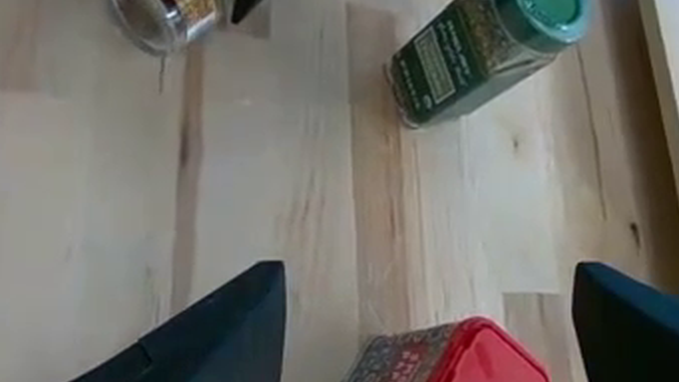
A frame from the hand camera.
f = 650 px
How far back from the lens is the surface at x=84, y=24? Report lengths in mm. 294 mm.
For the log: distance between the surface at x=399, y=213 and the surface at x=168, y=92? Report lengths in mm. 129 mm.
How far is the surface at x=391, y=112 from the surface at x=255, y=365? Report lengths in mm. 276 mm.
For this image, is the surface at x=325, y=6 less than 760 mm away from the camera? Yes.
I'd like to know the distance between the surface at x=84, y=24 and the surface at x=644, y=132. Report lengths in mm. 361 mm.
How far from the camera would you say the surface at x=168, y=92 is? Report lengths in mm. 301 mm.
